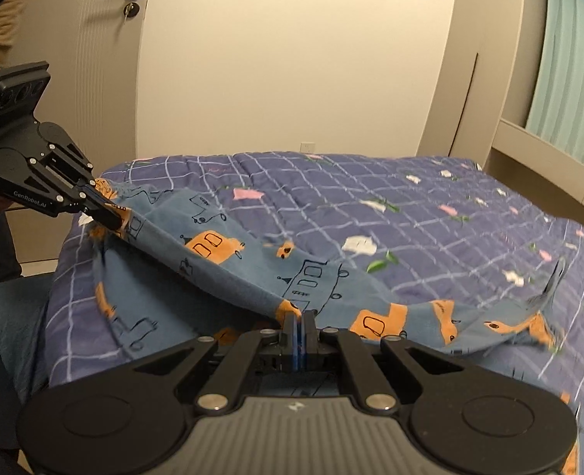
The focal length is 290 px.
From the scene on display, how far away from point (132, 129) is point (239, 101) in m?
0.60

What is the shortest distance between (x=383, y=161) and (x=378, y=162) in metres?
0.06

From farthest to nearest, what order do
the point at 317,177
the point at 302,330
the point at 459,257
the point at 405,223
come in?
the point at 317,177 > the point at 405,223 > the point at 459,257 > the point at 302,330

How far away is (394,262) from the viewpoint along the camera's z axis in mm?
354

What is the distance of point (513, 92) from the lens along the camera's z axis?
1.25m

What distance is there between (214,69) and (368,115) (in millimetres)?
957

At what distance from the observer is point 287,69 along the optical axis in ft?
4.18

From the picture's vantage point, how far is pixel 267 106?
1348 mm

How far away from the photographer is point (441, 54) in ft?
5.02

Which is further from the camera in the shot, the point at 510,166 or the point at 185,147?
the point at 510,166

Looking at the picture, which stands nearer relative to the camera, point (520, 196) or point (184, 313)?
point (184, 313)

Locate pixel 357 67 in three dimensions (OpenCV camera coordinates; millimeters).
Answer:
(367, -971, 1401)

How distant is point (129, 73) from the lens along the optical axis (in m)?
0.72

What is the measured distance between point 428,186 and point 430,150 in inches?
56.47

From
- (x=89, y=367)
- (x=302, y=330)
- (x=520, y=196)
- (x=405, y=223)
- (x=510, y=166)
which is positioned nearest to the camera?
(x=302, y=330)

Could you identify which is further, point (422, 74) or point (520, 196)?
point (422, 74)

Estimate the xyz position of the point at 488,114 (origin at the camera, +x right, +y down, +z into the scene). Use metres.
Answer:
(1.235, -0.799, 1.377)

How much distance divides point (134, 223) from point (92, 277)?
0.08 meters

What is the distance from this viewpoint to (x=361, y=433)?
0.04m

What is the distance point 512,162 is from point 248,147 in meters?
1.65

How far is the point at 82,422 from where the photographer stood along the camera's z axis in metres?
0.04

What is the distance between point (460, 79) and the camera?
1490 mm

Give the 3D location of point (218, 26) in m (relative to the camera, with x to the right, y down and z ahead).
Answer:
(-0.338, -0.964, 1.018)
